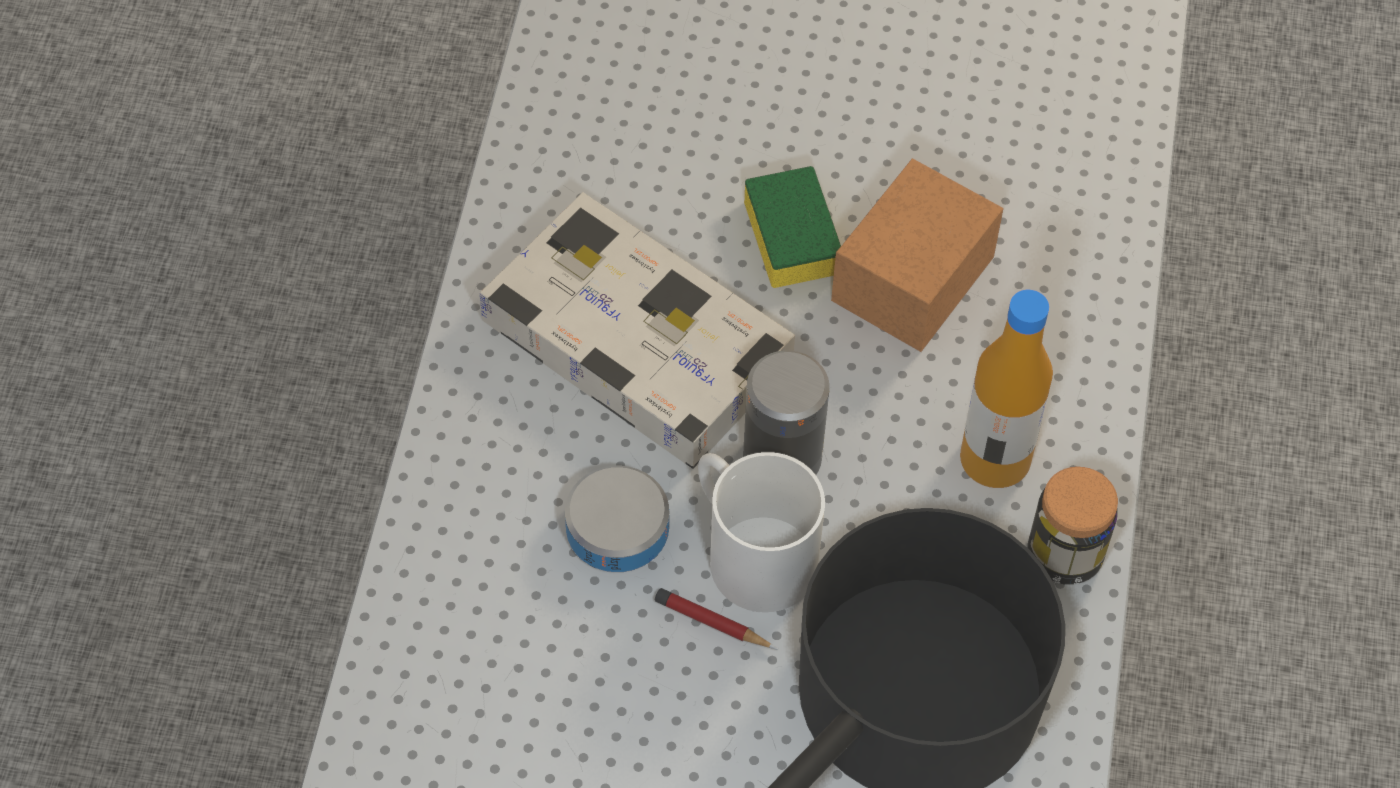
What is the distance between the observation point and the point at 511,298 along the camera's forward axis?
7.127ft

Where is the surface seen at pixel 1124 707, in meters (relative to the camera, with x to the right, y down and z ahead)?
(0.469, 0.346, 2.830)

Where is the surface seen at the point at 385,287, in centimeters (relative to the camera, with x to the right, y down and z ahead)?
(-38.1, -12.9, 310.6)

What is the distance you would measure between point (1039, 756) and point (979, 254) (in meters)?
0.449

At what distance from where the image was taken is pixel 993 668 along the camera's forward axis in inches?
80.44

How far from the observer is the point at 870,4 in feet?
7.881

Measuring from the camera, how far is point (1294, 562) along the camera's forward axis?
292.6 cm

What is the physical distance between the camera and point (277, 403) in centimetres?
301.9

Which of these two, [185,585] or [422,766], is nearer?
[422,766]

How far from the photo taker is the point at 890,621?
2.064 meters

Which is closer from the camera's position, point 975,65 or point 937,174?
point 937,174

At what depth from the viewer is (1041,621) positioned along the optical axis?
2.002m

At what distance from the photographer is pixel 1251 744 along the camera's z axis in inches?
110.58

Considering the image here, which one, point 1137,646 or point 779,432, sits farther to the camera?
point 1137,646

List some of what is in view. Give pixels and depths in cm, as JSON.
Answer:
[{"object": "marker", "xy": [710, 618], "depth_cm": 205.4}, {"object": "sponge", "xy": [792, 226], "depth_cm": 222.6}]

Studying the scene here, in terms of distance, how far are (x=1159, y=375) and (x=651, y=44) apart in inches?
37.49

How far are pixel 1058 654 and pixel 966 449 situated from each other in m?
0.244

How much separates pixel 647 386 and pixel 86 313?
1182 mm
